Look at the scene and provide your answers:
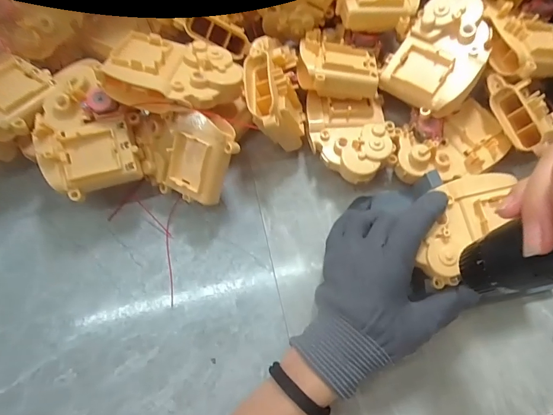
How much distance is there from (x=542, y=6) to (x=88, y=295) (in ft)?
1.49

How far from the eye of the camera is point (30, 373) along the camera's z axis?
313 mm

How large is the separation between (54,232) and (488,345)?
382mm

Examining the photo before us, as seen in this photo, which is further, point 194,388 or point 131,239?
point 131,239

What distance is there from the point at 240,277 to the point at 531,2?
0.34 metres

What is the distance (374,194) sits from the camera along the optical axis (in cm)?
32.5

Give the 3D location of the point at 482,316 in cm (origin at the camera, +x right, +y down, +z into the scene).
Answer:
(17.0, 9.0, 29.6)

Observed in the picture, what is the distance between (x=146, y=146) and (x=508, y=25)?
12.17 inches

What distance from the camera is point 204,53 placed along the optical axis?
1.001 feet

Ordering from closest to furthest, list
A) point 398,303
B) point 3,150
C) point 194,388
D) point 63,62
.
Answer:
1. point 398,303
2. point 194,388
3. point 3,150
4. point 63,62

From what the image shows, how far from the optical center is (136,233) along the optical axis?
13.30 inches

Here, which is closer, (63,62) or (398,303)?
(398,303)

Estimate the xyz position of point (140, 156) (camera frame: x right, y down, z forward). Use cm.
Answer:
(-11.0, -4.2, 31.4)

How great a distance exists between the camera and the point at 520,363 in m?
0.29

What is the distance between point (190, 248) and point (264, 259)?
0.215ft

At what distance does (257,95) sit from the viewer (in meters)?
0.31

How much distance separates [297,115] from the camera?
13.05 inches

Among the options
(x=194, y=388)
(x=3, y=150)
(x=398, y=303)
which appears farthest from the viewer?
(x=3, y=150)

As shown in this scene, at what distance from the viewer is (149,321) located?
316 mm

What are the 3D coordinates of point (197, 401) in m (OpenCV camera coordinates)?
(-0.060, 0.150, 0.294)

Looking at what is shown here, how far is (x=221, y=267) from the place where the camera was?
1.063 ft

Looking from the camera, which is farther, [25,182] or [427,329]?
[25,182]

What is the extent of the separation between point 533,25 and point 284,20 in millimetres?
211
